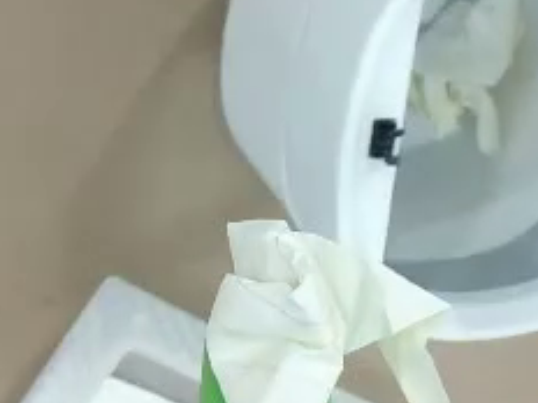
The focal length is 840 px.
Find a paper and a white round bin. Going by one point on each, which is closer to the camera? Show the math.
Paper: at (462, 54), depth ≈ 35.7 cm
White round bin: at (529, 230), depth ≈ 31.5 cm
Depths: 31.5 < 35.7
Closer: white round bin
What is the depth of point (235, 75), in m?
0.32
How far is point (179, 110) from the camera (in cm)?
35.1
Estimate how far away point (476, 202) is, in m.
0.35
